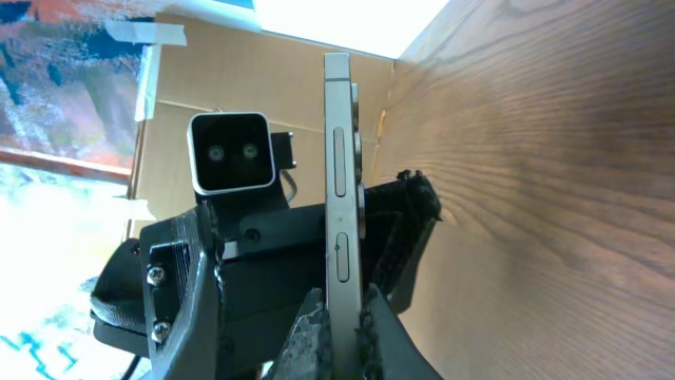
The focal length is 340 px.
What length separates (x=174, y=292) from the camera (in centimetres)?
12.9

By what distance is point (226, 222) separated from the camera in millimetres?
170

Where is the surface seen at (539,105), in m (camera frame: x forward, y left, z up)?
(0.293, -0.177, 0.071)

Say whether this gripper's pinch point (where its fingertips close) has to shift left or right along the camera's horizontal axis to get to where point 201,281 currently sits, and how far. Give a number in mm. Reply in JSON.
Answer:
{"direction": "left", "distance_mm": 34}

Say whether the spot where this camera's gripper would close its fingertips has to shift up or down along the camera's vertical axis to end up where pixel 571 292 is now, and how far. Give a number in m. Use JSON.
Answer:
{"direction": "down", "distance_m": 0.034}

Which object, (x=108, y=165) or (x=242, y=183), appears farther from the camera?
(x=108, y=165)

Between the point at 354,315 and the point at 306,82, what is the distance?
0.83m

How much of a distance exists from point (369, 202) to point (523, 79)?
0.26 meters

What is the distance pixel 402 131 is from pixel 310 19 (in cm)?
31.6

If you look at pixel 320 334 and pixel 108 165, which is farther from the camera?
pixel 108 165

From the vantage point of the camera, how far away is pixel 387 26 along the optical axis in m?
0.70

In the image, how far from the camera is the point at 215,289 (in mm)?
92

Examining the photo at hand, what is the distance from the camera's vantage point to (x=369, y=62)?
873 mm

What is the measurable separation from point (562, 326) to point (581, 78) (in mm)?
177

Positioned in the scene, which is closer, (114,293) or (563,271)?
(114,293)

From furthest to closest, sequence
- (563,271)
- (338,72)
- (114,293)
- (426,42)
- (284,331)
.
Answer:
1. (426,42)
2. (563,271)
3. (114,293)
4. (284,331)
5. (338,72)

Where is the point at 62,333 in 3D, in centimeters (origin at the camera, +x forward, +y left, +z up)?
(85.8, 68.8, -36.7)

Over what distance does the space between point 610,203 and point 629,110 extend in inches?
2.28

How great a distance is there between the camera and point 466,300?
0.35m

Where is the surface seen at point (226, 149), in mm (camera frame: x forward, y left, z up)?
(180, 57, 20)

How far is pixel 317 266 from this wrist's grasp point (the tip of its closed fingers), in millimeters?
77

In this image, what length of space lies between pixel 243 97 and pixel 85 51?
1.245ft

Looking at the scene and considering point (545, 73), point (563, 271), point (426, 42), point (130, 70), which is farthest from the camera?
point (130, 70)

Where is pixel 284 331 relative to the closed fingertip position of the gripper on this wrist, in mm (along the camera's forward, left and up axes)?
(53, 21, -27)

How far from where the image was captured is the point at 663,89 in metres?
0.19

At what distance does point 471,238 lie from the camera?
1.186ft

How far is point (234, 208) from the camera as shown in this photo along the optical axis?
17.6 cm
